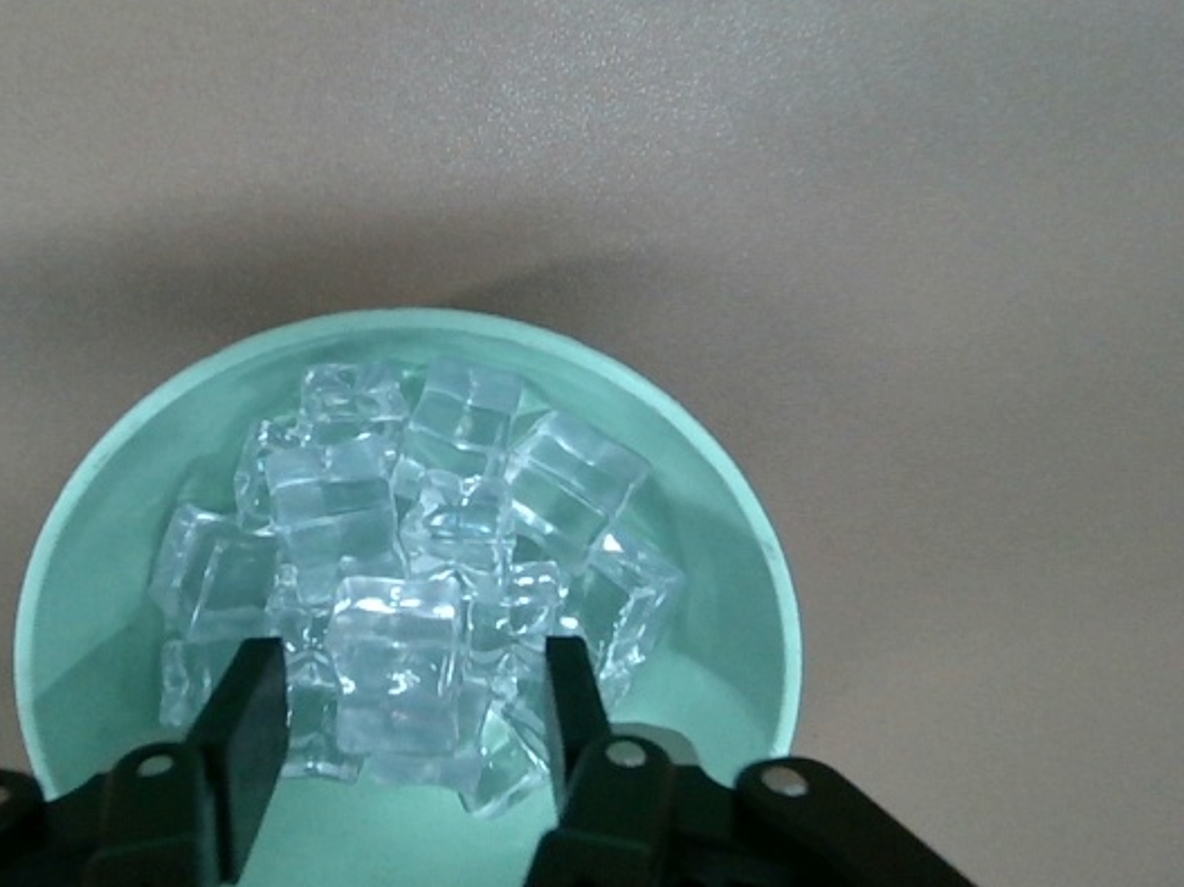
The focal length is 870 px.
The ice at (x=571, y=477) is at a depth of 0.168 m.
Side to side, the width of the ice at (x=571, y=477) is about 0.023 m.
